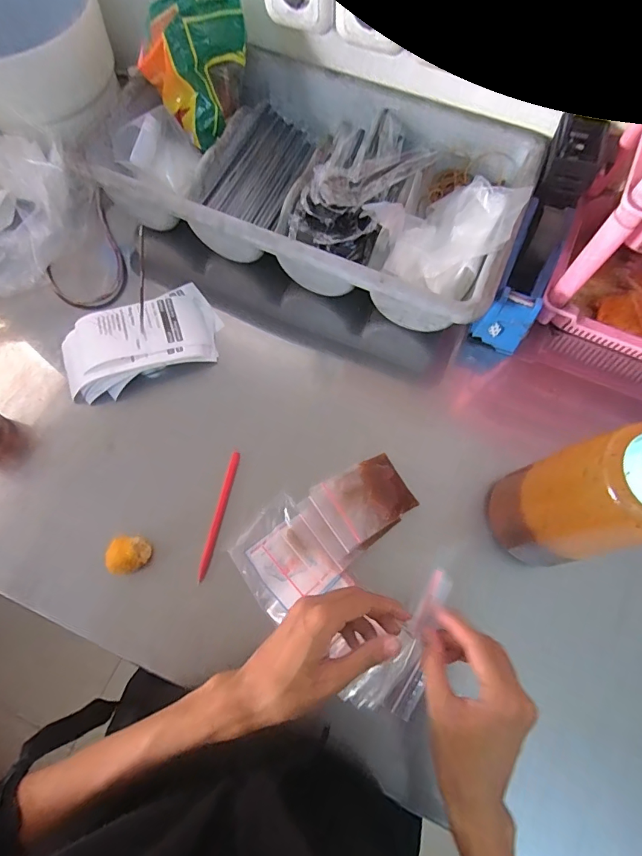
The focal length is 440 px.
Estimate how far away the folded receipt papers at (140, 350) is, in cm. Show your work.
Opposite edges: (64, 368), (220, 321)
Physical size: about 18.9 cm
Size in the image = sqrt((220 - 64)^2 + (368 - 321)^2) = 163 px
Depth = focal length * physical size / size in the image = 440 * 18.9 / 163 = 51.0 cm
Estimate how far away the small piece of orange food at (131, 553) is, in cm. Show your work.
Opposite edges: (104, 555), (152, 555)
Physical size: about 4.9 cm
Size in the image = 152 - 104 = 48 px
Depth = focal length * physical size / size in the image = 440 * 4.9 / 48 = 44.9 cm
